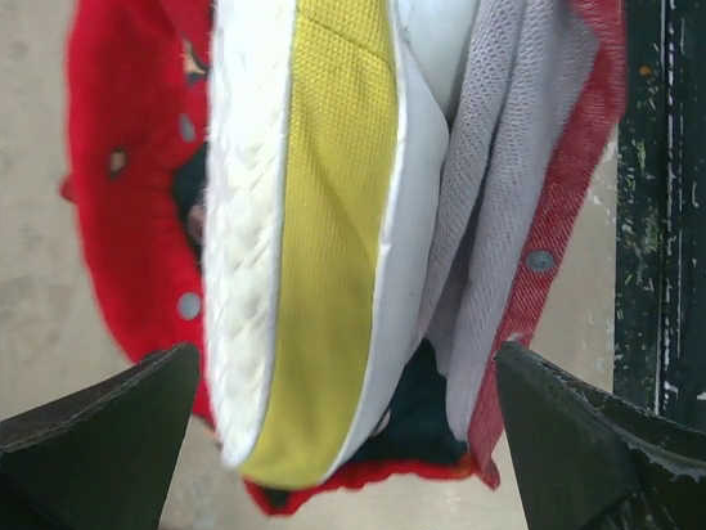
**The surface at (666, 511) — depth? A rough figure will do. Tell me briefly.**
6 centimetres from the camera.

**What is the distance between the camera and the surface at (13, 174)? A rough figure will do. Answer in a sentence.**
I'd say 57 centimetres.

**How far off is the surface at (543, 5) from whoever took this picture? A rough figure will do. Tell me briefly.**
14 centimetres from the camera.

